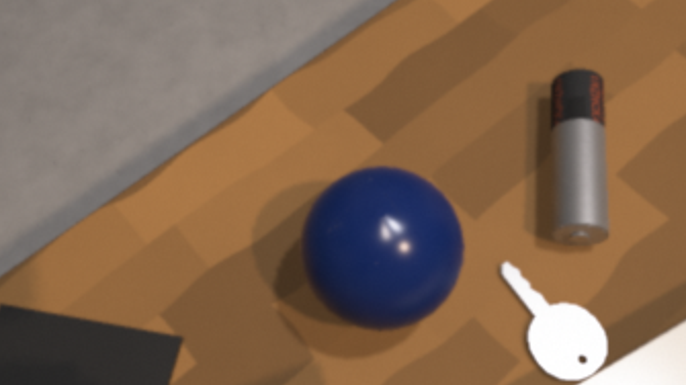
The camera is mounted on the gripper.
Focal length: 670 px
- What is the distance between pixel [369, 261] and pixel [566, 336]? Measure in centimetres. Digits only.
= 9
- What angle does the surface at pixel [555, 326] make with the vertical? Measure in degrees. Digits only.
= 90
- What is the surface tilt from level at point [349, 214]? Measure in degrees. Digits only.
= 22
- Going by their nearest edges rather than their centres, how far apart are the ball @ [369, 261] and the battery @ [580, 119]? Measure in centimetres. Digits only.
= 4
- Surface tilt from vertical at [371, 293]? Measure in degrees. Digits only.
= 36
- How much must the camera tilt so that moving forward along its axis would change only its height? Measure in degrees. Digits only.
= 27
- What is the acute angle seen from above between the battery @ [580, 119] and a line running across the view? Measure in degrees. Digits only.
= 82
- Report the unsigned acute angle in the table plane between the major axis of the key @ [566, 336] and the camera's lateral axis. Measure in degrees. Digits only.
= 37
